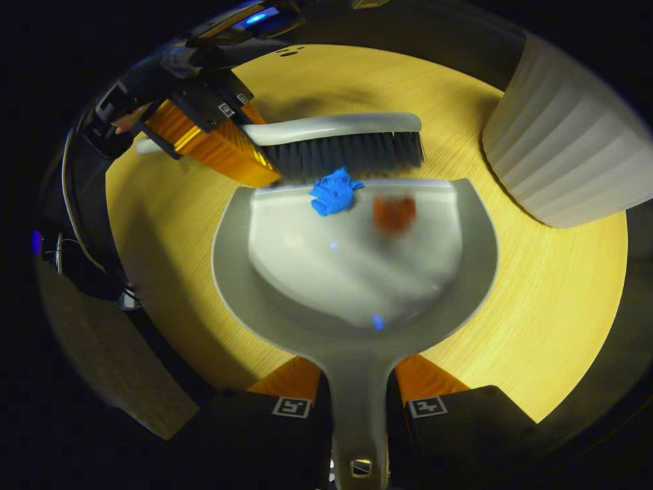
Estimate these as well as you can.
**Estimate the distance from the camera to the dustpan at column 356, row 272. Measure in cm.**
Around 17.2 centimeters

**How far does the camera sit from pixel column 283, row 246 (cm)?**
Around 18.9 centimeters

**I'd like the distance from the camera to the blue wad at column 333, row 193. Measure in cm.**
Around 17.7 centimeters

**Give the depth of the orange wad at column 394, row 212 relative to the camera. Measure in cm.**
Around 17.9 centimeters

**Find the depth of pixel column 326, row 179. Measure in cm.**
Around 17.4 centimeters

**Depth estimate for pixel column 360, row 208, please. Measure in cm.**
Around 18.6 centimeters

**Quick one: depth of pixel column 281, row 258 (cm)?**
Around 18.6 centimeters

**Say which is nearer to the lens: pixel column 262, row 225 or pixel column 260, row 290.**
Pixel column 260, row 290

